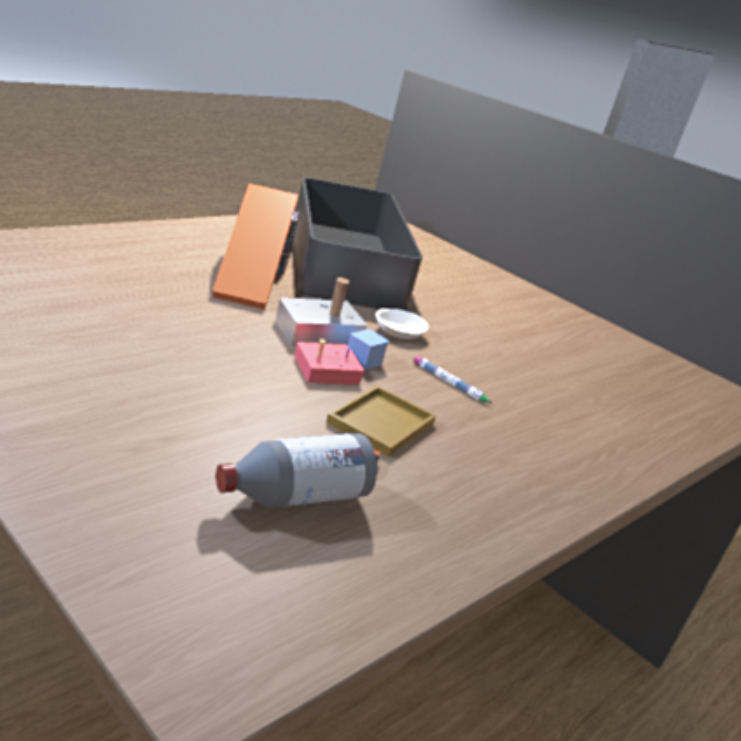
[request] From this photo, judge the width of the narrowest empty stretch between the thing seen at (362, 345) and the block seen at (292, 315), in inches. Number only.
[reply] 0.6
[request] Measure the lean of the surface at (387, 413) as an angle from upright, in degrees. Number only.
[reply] 90
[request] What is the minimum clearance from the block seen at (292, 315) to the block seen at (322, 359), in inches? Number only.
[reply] 1.3
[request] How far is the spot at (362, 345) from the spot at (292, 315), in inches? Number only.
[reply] 4.6
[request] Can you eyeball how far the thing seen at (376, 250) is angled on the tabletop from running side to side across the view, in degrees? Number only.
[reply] 83
